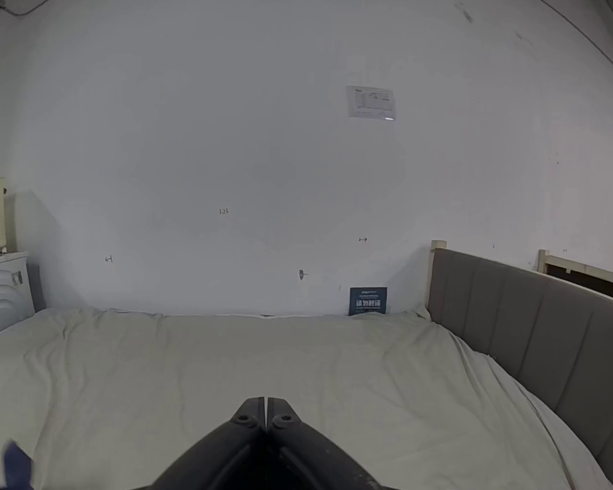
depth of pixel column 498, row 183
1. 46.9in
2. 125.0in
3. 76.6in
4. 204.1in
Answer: 1.
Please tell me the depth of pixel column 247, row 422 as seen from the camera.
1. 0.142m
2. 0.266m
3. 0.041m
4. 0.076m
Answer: 4.
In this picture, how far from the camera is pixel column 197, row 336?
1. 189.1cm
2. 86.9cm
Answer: 2.
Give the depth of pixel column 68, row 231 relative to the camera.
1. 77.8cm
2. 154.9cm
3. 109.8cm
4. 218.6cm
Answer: 3.
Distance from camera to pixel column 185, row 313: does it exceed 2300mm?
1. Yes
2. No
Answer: 2.
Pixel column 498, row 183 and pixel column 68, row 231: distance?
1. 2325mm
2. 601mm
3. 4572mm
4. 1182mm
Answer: 1.
